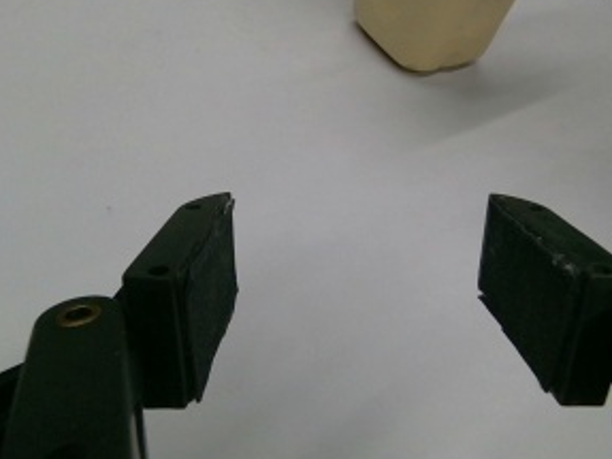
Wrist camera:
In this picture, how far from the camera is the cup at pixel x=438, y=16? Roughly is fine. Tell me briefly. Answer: Along the camera's viewing axis, the cup at pixel x=438, y=16 is 270 millimeters out.
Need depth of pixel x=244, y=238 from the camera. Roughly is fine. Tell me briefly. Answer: Pixel x=244, y=238 has a depth from the camera of 208 millimeters.
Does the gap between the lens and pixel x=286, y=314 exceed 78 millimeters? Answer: yes
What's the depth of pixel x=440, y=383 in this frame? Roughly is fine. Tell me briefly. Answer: The distance from the camera to pixel x=440, y=383 is 183 millimeters.
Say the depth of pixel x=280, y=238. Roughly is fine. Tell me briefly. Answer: The range from the camera to pixel x=280, y=238 is 212 millimeters.
